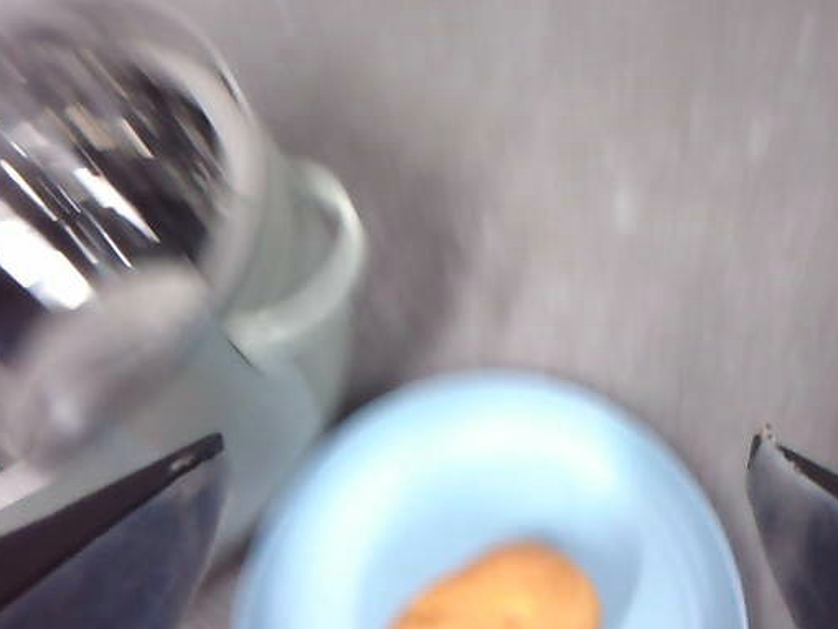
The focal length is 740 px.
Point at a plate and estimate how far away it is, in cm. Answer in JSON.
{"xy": [495, 464], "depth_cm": 33.8}
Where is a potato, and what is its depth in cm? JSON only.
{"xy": [503, 613], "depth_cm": 25.5}
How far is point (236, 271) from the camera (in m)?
0.248
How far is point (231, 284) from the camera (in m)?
0.247
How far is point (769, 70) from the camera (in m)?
0.442
